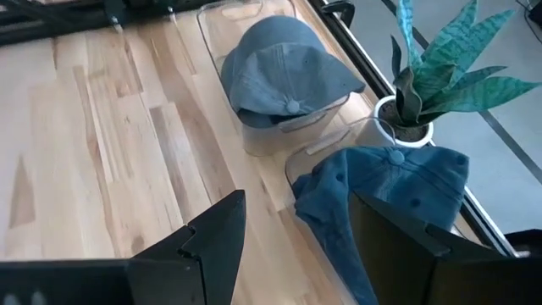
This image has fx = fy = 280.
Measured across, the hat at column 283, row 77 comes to 150 millimeters.
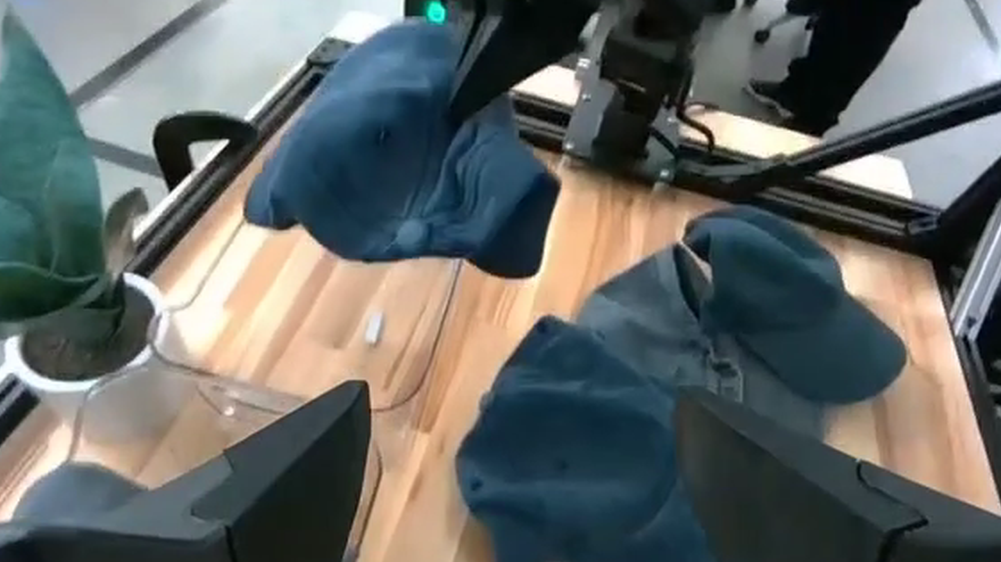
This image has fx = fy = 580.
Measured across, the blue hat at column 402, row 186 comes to 147 millimeters.
